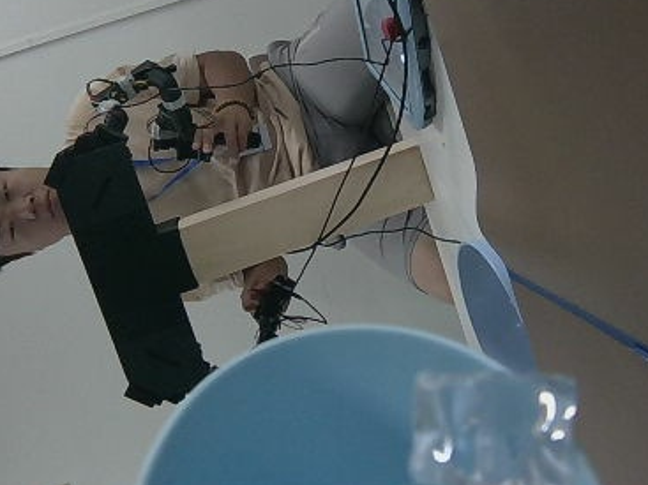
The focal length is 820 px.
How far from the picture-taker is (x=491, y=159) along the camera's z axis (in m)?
0.626

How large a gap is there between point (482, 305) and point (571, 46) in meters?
0.497

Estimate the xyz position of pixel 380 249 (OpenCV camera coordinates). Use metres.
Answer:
(0.108, 0.013, 1.588)

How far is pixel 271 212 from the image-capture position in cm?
126.1

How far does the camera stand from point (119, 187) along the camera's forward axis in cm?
121.8

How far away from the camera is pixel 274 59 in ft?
5.503

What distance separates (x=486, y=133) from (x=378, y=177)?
65.2 centimetres

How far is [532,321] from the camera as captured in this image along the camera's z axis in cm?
68.3

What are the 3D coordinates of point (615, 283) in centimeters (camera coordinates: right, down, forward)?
(17.2, 2.4, 49.4)

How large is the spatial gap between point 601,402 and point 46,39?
2169 mm

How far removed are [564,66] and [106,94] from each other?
0.974 metres

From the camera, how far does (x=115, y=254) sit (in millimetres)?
1229

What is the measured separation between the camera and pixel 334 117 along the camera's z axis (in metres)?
1.573

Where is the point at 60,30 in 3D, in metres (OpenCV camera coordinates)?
(-0.780, -0.628, 2.377)

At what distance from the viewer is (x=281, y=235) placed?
4.166ft

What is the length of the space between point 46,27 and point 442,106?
5.554ft

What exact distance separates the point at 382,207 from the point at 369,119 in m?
0.348

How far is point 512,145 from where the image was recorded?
573 mm

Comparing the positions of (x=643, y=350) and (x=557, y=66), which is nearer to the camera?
(x=557, y=66)
